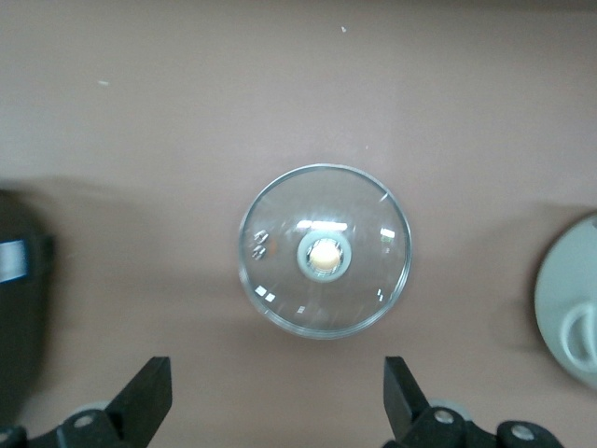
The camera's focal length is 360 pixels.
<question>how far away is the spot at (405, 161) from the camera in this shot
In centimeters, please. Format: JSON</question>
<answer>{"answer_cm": 49.7}</answer>
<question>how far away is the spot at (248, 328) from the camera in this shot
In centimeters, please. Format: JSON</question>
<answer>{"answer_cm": 51.1}</answer>
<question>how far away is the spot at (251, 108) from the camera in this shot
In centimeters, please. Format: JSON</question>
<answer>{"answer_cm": 49.4}</answer>
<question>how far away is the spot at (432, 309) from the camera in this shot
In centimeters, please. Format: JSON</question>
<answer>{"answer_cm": 50.8}</answer>
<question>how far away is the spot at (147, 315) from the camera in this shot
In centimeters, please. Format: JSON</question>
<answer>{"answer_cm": 51.1}</answer>
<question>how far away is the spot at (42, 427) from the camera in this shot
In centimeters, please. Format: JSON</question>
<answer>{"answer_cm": 52.1}</answer>
